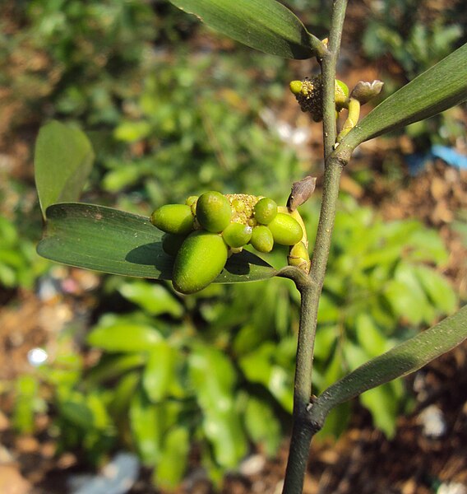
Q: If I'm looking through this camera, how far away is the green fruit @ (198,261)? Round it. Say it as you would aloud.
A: Nineteen centimetres
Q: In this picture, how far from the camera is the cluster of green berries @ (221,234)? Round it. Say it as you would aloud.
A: Twenty centimetres
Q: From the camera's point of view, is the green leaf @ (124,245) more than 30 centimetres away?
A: No
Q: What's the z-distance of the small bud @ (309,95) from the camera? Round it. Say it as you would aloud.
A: Twenty-one centimetres
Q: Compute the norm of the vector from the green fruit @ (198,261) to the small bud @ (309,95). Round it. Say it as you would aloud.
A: Five centimetres
